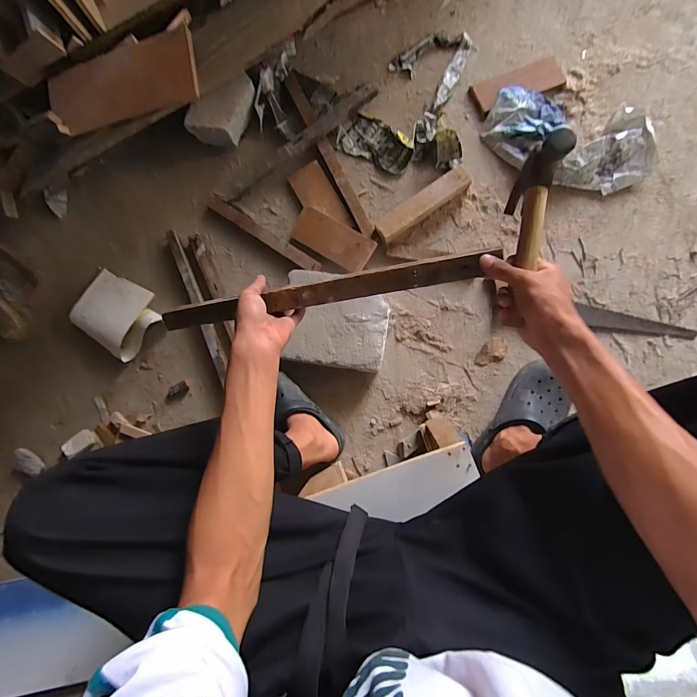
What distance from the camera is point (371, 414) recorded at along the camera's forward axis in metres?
0.78

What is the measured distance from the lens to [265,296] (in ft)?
1.62

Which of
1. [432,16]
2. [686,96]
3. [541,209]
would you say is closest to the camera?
[541,209]

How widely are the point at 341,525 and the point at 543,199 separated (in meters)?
0.47

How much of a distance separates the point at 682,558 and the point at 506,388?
513 mm

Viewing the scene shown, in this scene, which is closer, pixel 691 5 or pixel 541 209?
pixel 541 209

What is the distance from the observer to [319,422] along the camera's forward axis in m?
0.71

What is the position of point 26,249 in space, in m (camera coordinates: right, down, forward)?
(-0.876, -0.269, 0.941)

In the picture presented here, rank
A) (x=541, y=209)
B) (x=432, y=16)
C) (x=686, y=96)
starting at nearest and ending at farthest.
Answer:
(x=541, y=209) → (x=686, y=96) → (x=432, y=16)

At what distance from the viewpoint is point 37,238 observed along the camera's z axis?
0.95 meters

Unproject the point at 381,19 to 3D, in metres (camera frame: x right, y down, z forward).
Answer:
(0.086, -0.857, 0.901)

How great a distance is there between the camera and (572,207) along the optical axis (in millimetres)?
776

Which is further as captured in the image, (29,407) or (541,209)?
(29,407)

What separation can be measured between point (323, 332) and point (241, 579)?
1.606 ft

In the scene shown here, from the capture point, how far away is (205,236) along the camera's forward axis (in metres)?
0.88

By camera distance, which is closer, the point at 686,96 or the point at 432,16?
the point at 686,96

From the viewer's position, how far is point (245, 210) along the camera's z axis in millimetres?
873

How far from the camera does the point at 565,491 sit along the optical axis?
378mm

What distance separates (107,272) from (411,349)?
0.80m

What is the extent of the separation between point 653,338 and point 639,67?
62.4 cm

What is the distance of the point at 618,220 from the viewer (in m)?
0.76

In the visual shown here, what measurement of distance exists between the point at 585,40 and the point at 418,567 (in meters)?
1.17

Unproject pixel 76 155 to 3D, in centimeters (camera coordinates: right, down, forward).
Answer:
(-66.8, -47.6, 85.1)
